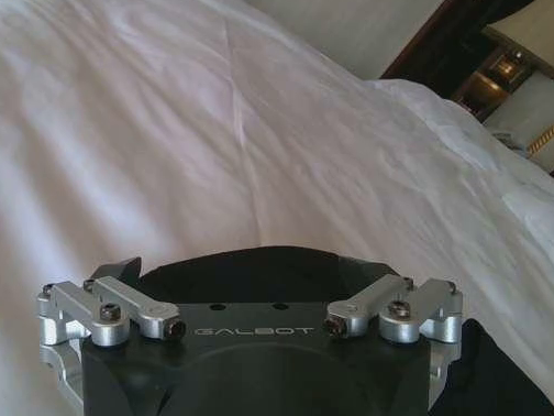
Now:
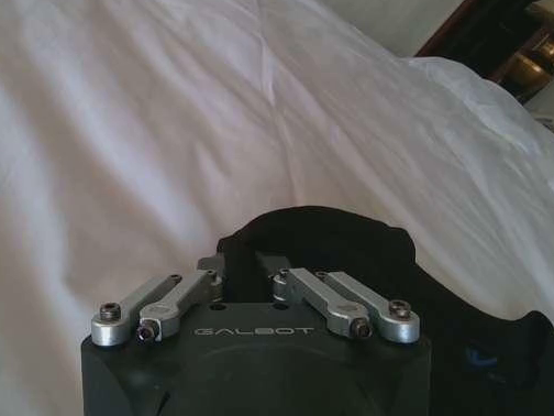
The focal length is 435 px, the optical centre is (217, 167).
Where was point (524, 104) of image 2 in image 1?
[484, 120]
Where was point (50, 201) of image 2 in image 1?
[56, 255]
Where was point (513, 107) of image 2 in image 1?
[472, 125]
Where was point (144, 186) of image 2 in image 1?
[132, 235]
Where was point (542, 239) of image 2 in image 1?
[490, 254]
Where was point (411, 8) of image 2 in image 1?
[378, 28]
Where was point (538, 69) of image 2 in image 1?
[495, 87]
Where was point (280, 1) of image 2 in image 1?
[250, 38]
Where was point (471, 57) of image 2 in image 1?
[436, 74]
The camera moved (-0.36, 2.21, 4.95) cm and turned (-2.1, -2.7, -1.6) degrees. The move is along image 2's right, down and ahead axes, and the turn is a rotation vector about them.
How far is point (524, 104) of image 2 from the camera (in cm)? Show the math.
Match in image 1: (484, 120)
Lens distortion: small
Corrected for the turn = (484, 120) rotated by (2.1, 2.7, 1.6) degrees = (516, 110)
Parallax in x = 516 - 524 = -8 px, too small to triangulate
Depth by eye: about 228.8 cm
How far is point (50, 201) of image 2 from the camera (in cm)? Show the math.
Match in image 1: (56, 255)
Lens distortion: small
Corrected for the turn = (56, 255) rotated by (2.1, 2.7, 1.6) degrees = (78, 233)
Parallax in y = 233 - 201 = 32 px
Pixels from centre = 233 - 167 = 66 px
Depth = (focal length * move down - pixels from centre * move ahead) / parallax = (435 * 2.21 - 66 * 4.95) / 32 = (961.35 - 326.7) / 32 = 634.65 / 32 = 19.8 cm
